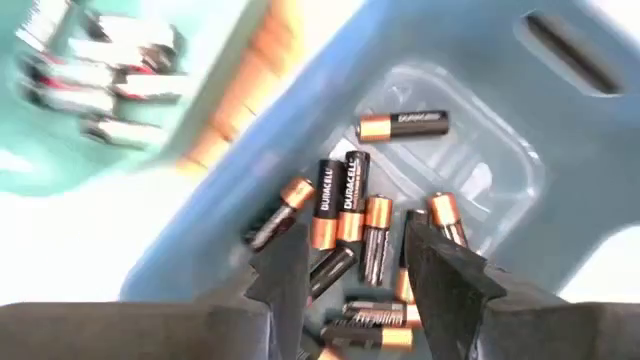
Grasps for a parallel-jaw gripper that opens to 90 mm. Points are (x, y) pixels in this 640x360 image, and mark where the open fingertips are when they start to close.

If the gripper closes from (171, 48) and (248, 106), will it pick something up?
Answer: Yes

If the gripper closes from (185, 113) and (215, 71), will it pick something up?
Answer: No

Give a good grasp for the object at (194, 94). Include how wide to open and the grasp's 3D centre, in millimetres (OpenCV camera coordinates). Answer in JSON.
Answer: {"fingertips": [[179, 80], [222, 105]], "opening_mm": 28, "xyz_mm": [-67, -49, 174]}

